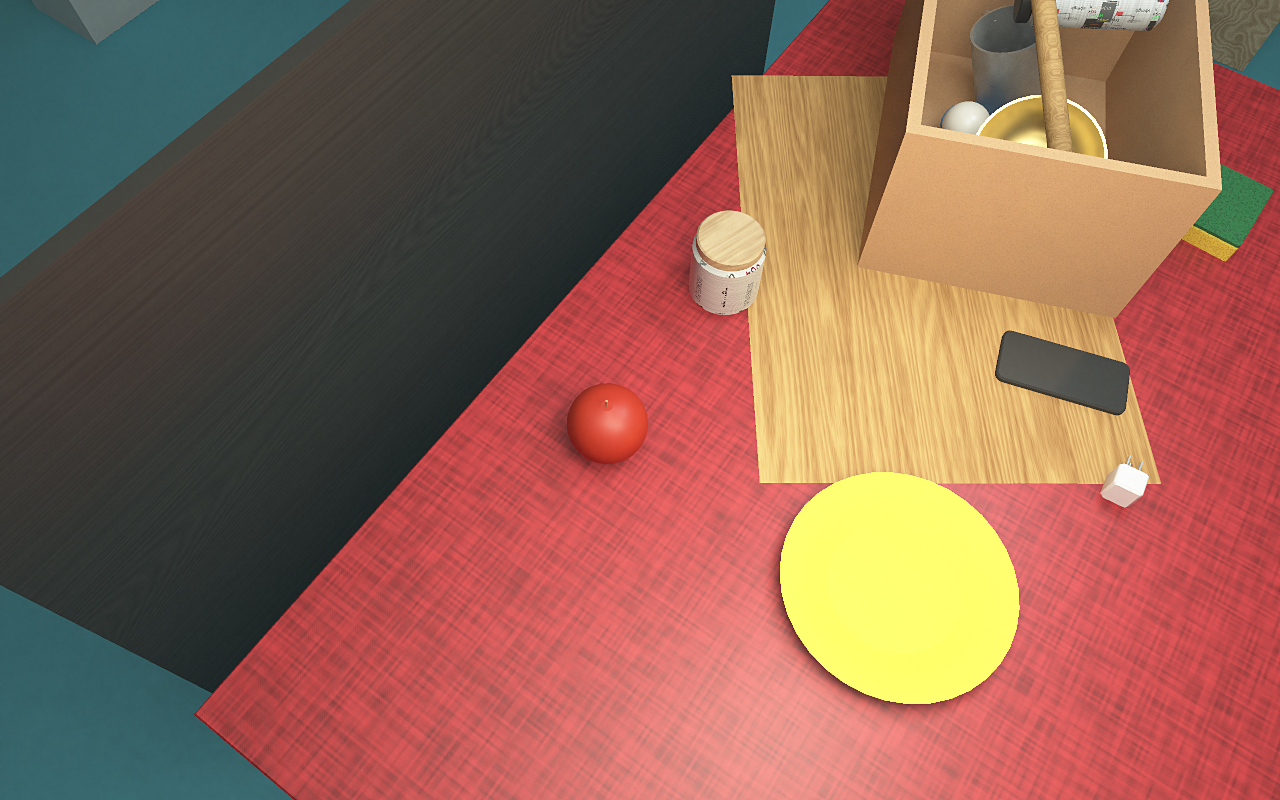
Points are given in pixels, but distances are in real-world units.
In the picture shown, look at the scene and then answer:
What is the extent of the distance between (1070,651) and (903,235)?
466 millimetres

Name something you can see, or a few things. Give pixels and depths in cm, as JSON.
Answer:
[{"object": "sponge", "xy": [1229, 215], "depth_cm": 111.3}, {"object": "phone", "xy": [1063, 372], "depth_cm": 103.4}]

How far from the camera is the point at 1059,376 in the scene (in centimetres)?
103.2

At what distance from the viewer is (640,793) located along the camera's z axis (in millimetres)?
832

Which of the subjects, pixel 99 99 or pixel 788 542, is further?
pixel 99 99

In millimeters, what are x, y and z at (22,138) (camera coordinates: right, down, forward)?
(-1591, -674, 2405)

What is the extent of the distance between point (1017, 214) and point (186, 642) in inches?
42.01

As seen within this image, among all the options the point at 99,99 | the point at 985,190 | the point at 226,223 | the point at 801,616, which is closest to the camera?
the point at 226,223

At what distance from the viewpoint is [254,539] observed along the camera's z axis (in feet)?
3.708

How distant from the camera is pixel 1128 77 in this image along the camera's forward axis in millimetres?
1172

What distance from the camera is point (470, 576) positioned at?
92.4 cm

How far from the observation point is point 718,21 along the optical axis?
149.4cm

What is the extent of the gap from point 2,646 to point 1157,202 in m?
2.050

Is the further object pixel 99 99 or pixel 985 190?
pixel 99 99

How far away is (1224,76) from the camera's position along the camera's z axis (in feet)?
4.169

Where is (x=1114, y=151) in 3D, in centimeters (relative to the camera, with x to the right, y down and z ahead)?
(59.1, -31.0, 116.4)

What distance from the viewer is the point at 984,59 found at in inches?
44.13

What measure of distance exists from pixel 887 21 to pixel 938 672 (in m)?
0.905
